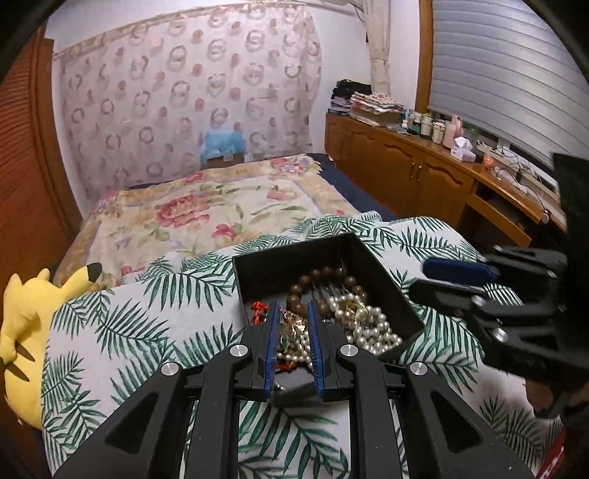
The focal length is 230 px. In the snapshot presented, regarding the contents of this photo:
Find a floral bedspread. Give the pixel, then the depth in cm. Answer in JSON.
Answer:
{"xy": [206, 210], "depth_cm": 91.1}

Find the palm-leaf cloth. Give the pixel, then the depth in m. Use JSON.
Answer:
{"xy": [147, 317], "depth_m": 0.207}

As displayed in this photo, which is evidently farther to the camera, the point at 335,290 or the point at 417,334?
the point at 335,290

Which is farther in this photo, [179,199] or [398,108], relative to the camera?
[398,108]

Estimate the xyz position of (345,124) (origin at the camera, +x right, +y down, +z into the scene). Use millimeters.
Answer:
(439, -1086, 1698)

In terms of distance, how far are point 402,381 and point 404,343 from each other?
0.088 metres

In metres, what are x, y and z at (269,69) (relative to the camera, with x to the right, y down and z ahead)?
(-0.207, -1.514, 1.435)

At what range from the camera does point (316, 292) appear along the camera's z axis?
243 mm

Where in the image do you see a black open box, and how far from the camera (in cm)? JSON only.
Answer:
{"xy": [383, 280], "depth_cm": 19.7}

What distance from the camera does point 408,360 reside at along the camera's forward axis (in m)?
0.183

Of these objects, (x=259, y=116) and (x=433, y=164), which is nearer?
(x=433, y=164)

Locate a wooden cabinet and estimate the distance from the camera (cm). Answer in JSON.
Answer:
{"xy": [412, 170], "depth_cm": 122.1}

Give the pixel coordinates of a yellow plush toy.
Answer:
(33, 324)

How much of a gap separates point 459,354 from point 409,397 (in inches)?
7.67

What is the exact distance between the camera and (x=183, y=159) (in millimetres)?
1665

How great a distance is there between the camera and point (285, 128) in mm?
1815

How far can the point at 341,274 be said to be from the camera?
24.4cm

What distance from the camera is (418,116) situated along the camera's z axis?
132.3cm

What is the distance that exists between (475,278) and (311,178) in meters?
1.124

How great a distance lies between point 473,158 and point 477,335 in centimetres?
140.6

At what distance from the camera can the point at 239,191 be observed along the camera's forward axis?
103.7cm

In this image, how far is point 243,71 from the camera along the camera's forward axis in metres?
1.386

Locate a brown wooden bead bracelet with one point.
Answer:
(320, 280)
